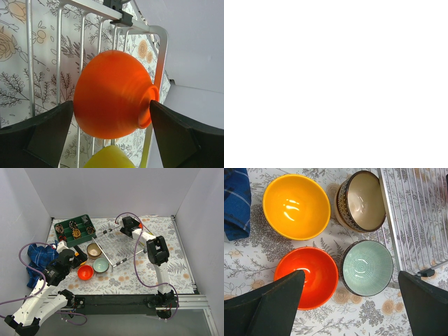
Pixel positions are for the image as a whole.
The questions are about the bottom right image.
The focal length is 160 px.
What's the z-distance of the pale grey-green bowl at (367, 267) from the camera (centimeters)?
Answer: Maybe 34.9 cm.
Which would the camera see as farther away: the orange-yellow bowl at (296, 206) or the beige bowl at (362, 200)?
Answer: The beige bowl is the more distant one.
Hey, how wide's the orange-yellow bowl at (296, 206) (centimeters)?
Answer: About 11.0 cm.
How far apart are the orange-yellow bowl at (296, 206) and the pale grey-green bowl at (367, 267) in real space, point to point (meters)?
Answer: The distance is about 0.187 m.
